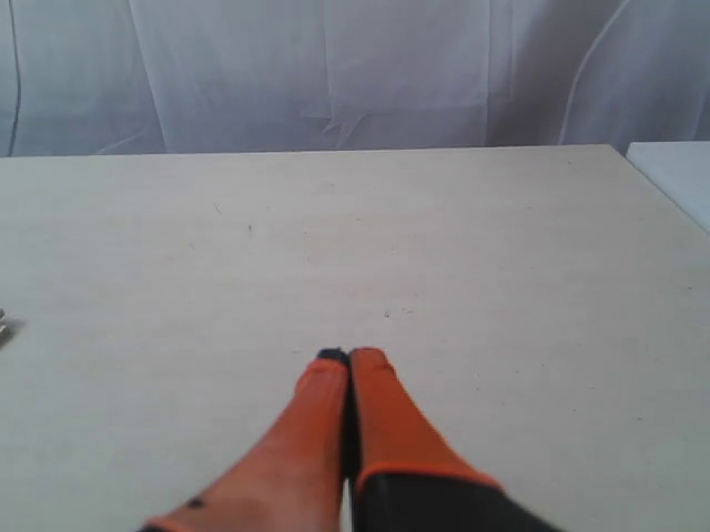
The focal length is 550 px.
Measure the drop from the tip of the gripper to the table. 7.8 in
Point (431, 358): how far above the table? 0.0 in
